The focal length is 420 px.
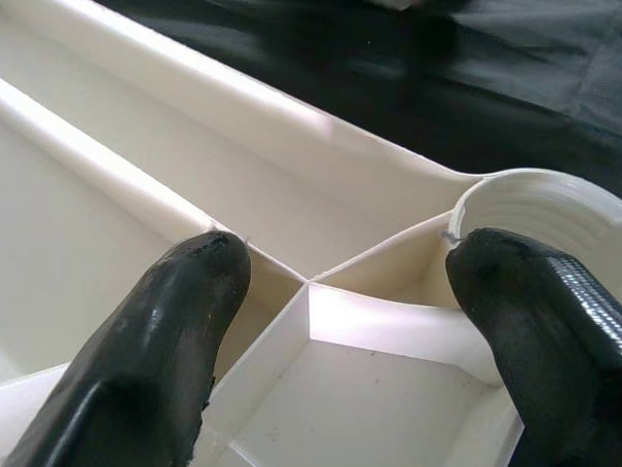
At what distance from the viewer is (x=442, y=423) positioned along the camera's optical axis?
0.382ft

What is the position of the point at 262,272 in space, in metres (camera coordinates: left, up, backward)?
(0.014, -0.011, -0.122)

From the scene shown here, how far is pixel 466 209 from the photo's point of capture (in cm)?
11.1

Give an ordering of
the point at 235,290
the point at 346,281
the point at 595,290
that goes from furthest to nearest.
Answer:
1. the point at 346,281
2. the point at 235,290
3. the point at 595,290

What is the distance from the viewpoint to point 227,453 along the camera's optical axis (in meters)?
0.111

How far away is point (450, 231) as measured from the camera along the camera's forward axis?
105 mm

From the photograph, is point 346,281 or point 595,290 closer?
point 595,290

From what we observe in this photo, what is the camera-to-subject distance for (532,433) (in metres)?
0.069

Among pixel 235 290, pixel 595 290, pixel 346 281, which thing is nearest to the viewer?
pixel 595 290

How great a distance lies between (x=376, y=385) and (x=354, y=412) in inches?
0.40

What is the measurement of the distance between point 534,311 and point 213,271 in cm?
5.8

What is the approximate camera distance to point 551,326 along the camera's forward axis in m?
0.065

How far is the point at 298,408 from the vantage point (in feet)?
0.394

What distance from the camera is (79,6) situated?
18.4 centimetres

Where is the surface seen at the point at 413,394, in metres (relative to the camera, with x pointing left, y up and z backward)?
(-0.030, -0.047, -0.121)

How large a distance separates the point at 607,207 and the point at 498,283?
0.055 meters

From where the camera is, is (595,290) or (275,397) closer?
(595,290)

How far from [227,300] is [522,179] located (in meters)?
0.083

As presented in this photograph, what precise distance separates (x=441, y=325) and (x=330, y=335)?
3.4cm

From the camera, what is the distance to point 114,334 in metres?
0.061

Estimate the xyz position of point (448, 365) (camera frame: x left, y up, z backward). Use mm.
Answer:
(-40, -39, -122)

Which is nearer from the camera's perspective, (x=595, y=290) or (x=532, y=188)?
(x=595, y=290)

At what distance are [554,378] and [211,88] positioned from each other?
0.148 m
